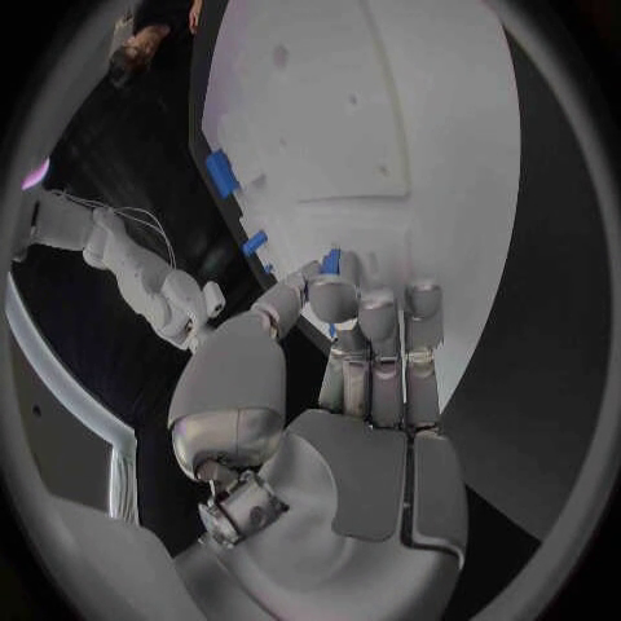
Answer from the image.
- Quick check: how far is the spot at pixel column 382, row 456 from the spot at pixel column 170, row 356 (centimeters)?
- Close to 199.3 cm.
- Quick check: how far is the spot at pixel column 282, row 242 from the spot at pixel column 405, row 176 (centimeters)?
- Close to 18.2 cm.
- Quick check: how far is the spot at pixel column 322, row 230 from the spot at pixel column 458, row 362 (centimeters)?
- Close to 14.2 cm.
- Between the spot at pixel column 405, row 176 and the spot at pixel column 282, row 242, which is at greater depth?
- The spot at pixel column 282, row 242.
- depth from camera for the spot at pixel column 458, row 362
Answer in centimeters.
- Roughly 10.9 cm from the viewpoint.
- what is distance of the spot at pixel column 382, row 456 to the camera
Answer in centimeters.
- 6.2 cm from the camera.
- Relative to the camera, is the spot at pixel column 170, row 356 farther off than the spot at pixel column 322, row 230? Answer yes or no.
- yes
